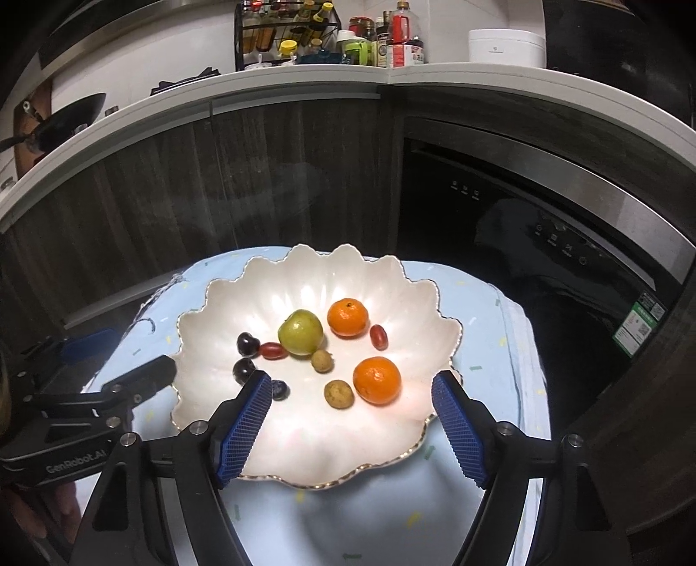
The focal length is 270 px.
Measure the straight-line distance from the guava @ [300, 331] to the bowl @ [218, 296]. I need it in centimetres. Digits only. 11.8
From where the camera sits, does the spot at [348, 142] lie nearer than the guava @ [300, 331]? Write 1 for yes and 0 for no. 0
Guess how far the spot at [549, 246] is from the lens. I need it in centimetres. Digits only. 30.1
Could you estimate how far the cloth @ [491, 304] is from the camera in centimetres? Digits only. 32.8
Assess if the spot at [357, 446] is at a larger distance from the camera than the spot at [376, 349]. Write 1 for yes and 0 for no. 0
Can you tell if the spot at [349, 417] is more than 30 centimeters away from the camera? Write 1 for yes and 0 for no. 0
